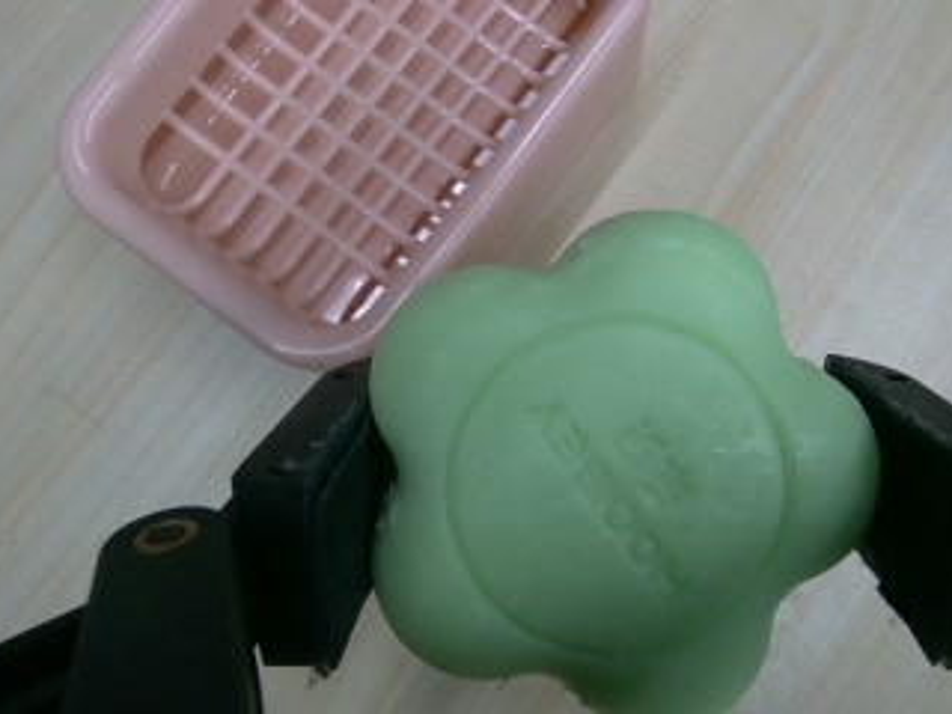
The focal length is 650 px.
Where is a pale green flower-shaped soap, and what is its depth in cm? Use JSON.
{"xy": [638, 456], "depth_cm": 6.9}
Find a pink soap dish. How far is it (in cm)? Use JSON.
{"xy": [313, 141], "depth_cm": 15.4}
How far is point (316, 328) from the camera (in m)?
0.132
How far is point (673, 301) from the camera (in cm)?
7.1
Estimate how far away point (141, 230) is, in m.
0.130
